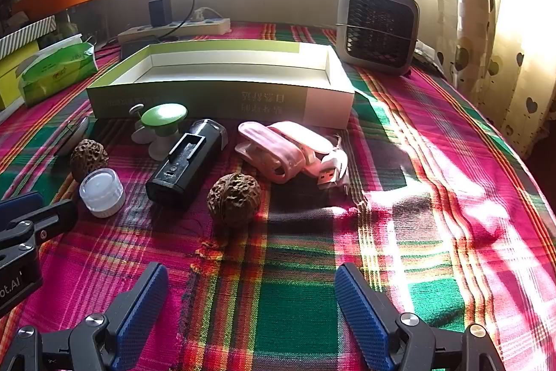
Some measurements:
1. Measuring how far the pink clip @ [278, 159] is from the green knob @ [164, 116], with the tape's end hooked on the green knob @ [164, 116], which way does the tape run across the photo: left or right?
right
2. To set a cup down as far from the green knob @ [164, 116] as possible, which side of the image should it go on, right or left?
right
